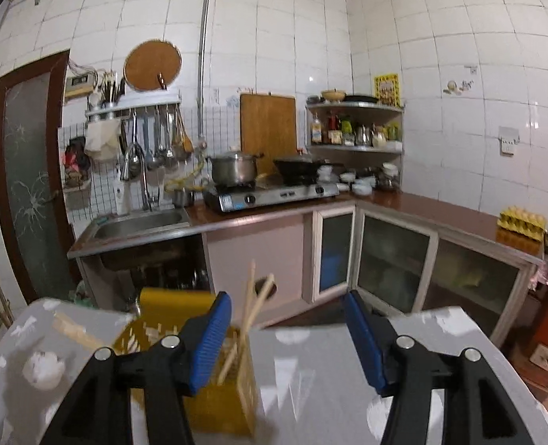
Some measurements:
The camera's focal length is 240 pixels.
farther object (point column 434, row 126 | the grey table near column 325, row 386): point column 434, row 126
point column 267, row 60 to the grey table near column 325, row 386 dist (feet): 6.1
viewer distance to point column 459, row 168 (feet): 4.1
range to point column 389, row 105 (feet): 5.3
point column 314, row 406 distance from point column 459, row 168 (feet): 5.4
lens-to-point column 267, row 60 distance (feet): 4.9
depth reading for point column 168, row 154 (feet): 4.2
